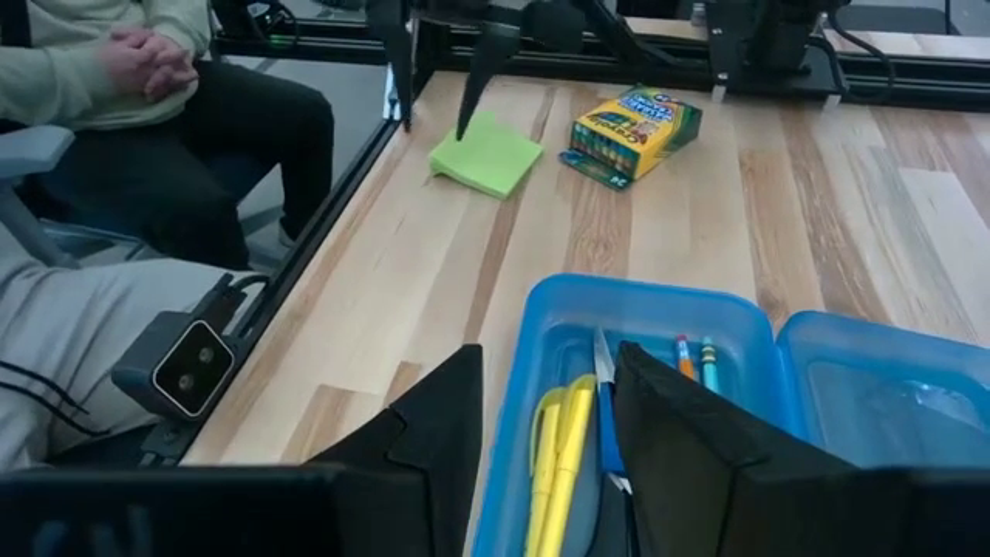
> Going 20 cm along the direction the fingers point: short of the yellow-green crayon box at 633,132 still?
Yes
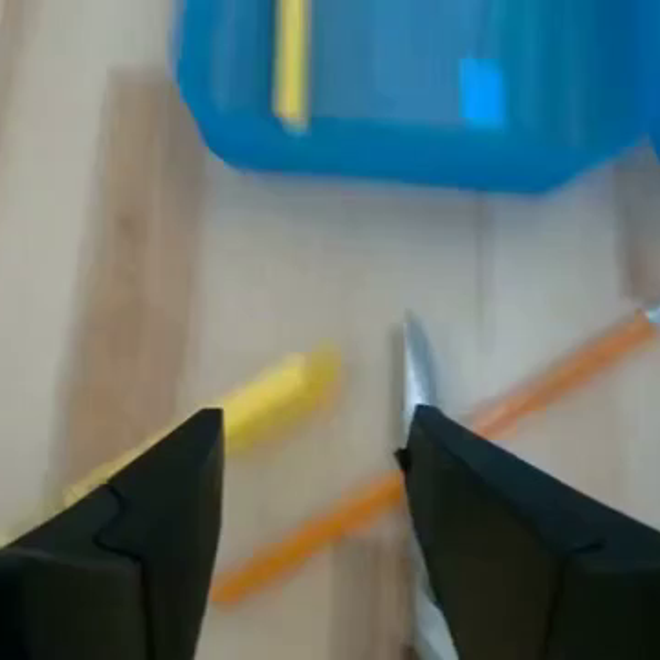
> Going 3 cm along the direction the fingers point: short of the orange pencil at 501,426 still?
Yes
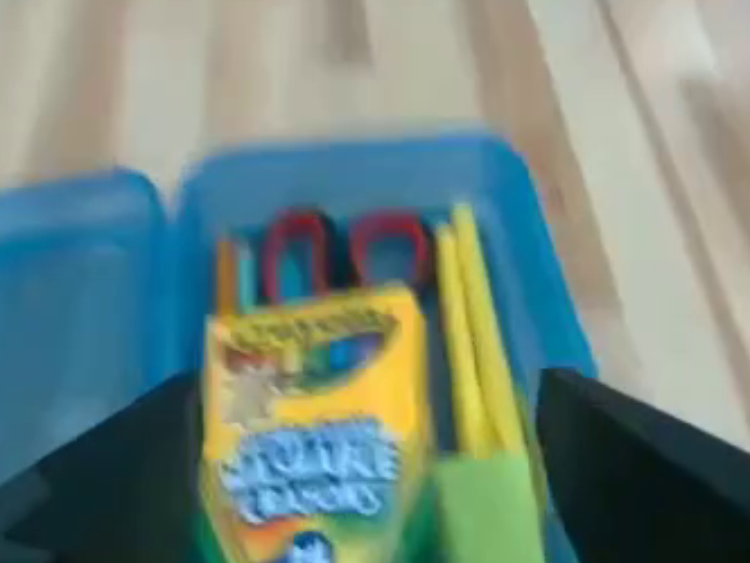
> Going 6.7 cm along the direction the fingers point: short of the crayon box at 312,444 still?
Yes
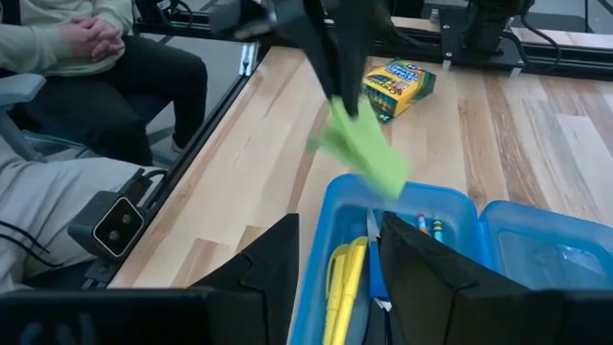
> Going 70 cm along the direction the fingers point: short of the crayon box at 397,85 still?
No
